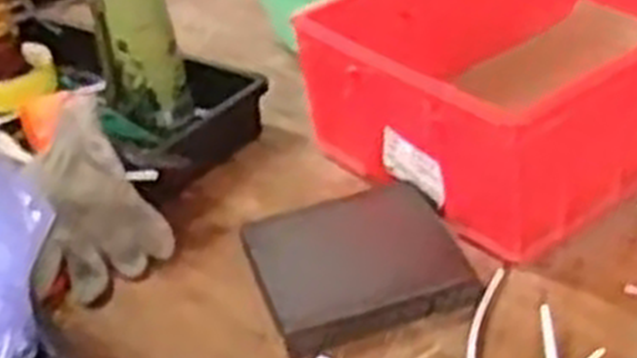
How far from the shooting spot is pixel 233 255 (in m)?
0.97

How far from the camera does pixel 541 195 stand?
2.922 feet

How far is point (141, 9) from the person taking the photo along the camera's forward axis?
1.09 meters

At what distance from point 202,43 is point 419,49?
1.113 feet

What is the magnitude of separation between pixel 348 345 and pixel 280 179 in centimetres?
24.9

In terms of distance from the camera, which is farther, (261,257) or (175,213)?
(175,213)

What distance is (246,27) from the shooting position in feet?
4.26

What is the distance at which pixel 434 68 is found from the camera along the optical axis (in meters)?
1.16

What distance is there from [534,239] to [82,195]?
1.267ft

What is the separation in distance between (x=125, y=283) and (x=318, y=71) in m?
0.26

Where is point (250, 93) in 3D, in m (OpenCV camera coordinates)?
(-0.065, -0.083, 1.111)

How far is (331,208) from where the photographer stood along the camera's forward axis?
977 millimetres

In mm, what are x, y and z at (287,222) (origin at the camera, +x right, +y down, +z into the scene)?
(-26, 38, 969)

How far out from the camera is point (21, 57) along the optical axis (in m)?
1.20

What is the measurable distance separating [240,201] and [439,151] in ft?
0.75

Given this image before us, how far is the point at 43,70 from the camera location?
117.9 centimetres

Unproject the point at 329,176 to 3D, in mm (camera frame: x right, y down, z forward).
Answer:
(11, -2, 1057)

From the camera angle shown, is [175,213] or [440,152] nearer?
[440,152]

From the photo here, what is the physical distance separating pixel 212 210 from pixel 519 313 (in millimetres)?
328

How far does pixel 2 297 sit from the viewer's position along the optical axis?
77.7cm

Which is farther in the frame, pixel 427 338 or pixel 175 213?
pixel 175 213
